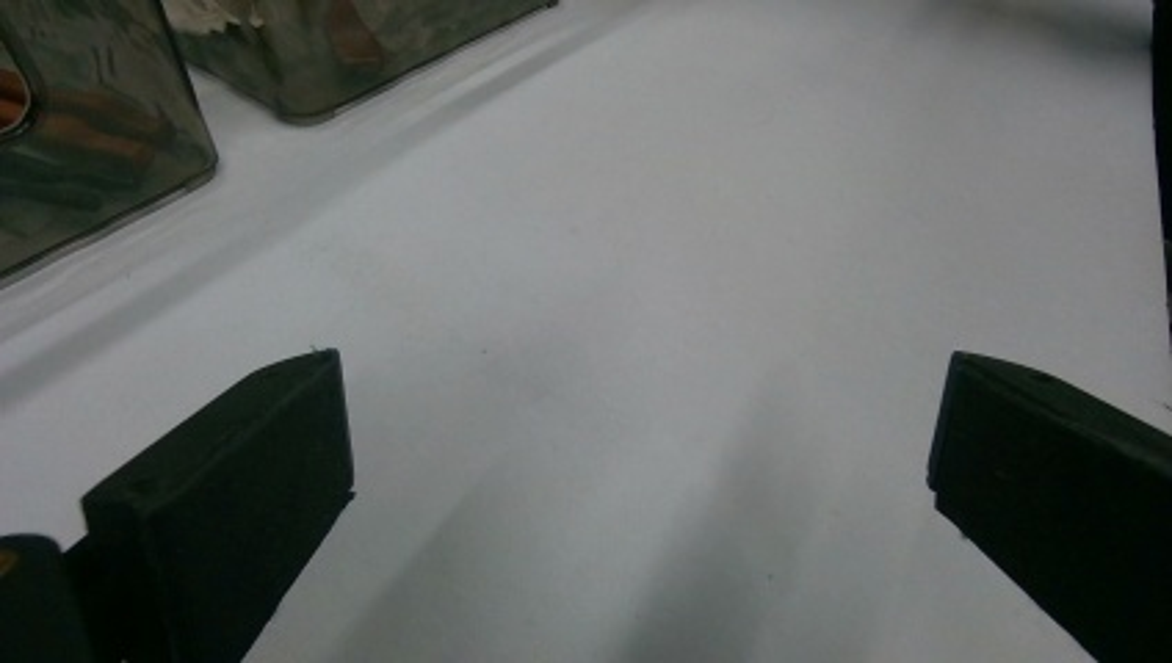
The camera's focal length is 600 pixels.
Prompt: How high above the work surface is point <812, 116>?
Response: Its height is 0.000 metres.

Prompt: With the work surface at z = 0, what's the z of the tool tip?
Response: The tips are 0.031 metres up.

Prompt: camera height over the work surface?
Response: It's 0.123 metres up.

